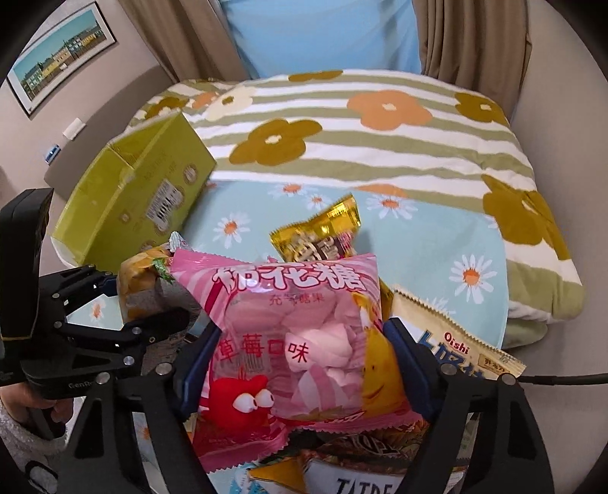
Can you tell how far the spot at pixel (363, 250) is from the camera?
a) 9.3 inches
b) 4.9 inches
a
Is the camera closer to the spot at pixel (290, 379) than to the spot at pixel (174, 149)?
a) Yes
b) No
a
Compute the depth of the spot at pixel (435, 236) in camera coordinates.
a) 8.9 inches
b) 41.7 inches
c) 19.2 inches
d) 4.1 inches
a
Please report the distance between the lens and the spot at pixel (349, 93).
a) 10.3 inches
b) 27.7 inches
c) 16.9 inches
b
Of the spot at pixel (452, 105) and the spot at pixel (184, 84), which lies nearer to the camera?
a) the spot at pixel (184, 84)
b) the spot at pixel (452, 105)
b
